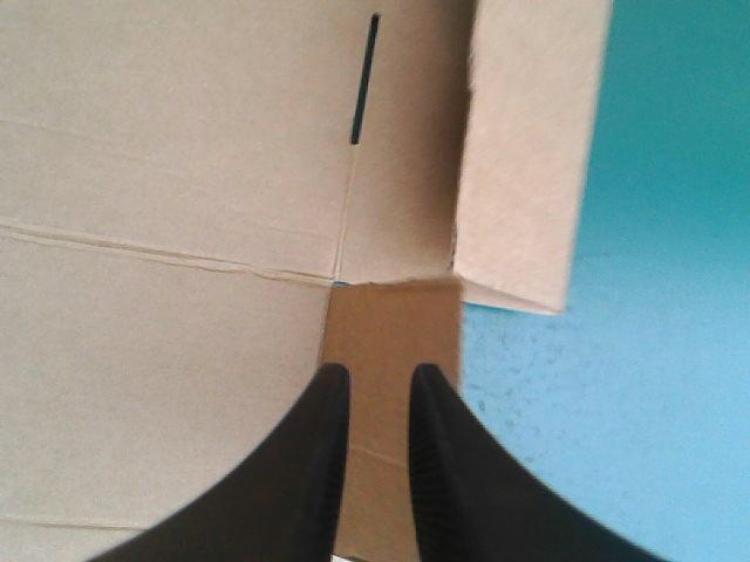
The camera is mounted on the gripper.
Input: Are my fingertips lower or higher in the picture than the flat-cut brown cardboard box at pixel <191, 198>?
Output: lower
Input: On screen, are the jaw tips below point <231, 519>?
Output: no
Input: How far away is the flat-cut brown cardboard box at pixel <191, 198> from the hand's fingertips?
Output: 16.5 cm
